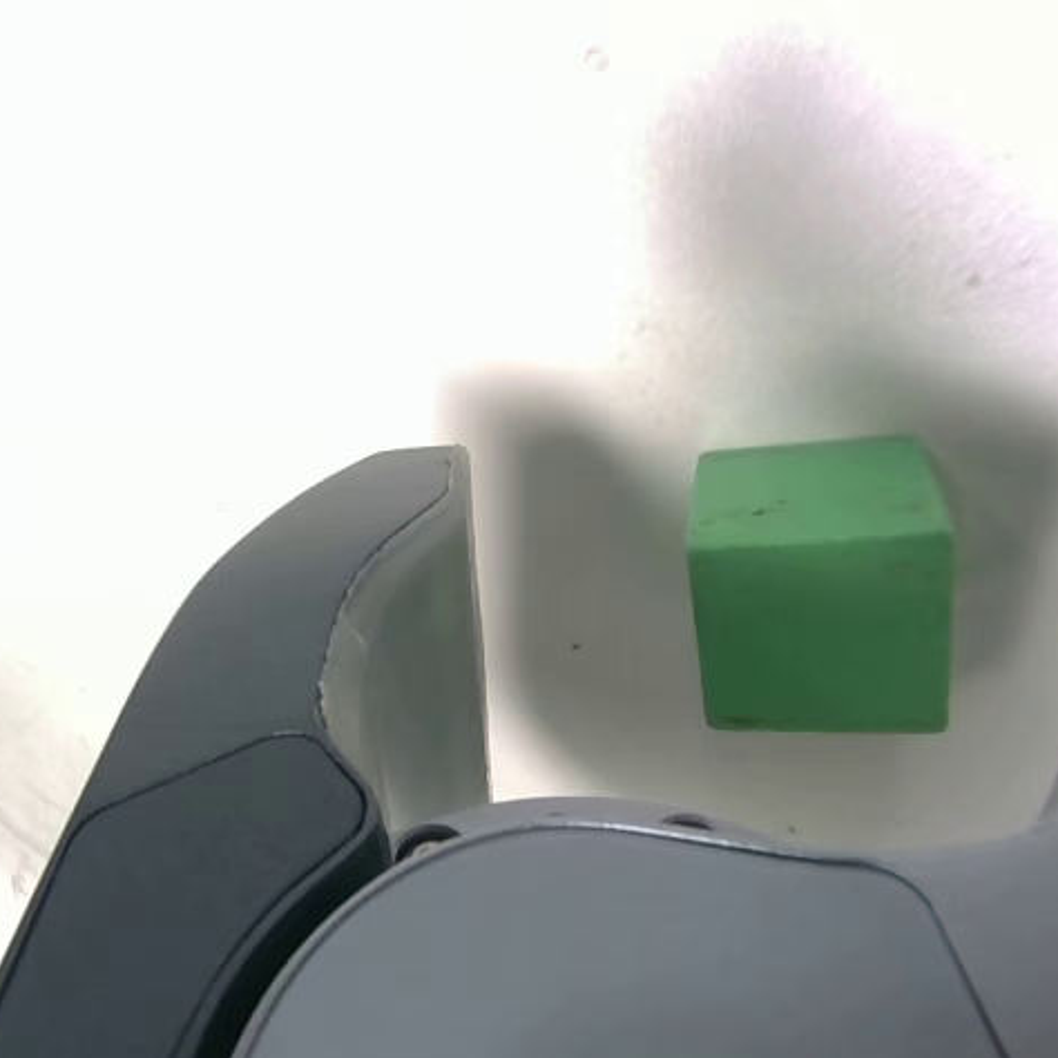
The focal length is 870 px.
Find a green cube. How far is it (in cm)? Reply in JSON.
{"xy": [820, 541], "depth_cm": 14.2}
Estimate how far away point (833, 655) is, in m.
0.15
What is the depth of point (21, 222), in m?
0.20
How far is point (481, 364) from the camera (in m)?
0.18
